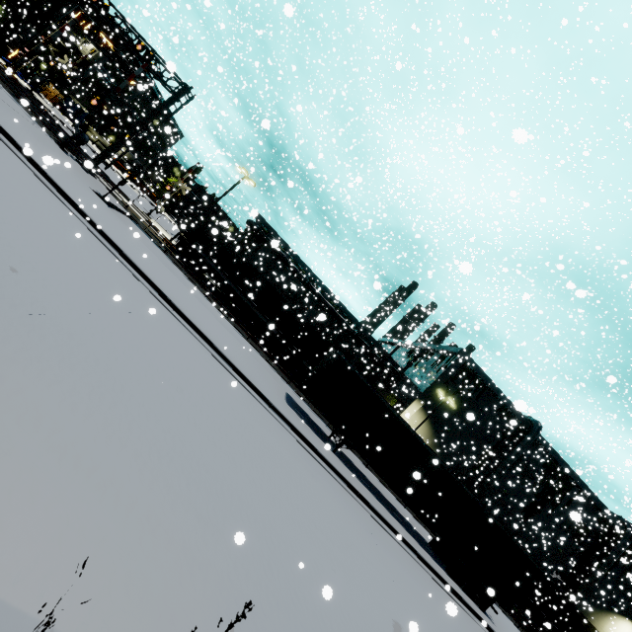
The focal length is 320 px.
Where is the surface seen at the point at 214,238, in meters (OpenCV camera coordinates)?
(-8.05, -6.17, 25.14)

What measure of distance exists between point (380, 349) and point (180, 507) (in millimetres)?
42787

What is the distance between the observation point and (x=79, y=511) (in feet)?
10.7

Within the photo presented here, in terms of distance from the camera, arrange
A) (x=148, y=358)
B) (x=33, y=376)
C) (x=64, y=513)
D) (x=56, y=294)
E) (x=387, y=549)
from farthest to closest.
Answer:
1. (x=387, y=549)
2. (x=148, y=358)
3. (x=56, y=294)
4. (x=33, y=376)
5. (x=64, y=513)

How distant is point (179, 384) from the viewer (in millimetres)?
7695

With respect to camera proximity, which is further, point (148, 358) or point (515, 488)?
point (515, 488)

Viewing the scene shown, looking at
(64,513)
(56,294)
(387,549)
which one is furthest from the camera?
(387,549)

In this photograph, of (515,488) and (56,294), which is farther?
(515,488)

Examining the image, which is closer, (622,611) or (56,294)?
(56,294)

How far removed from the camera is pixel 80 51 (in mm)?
43781

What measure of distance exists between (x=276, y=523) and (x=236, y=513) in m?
1.26

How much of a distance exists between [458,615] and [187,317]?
52.8ft

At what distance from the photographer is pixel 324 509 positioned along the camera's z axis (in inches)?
369

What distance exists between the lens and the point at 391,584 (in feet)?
30.0

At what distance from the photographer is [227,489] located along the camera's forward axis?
5.89 m

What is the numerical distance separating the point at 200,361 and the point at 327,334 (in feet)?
90.8

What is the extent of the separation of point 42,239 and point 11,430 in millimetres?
6314

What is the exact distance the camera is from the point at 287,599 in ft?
16.0

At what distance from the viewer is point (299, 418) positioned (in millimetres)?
15531

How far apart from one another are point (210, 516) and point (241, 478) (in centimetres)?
178

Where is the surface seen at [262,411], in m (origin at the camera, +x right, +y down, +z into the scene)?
(-2.04, 3.62, 11.99)

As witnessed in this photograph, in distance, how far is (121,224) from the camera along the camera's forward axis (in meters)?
16.3

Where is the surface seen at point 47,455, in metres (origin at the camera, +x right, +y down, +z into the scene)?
(-2.92, 1.52, 3.44)
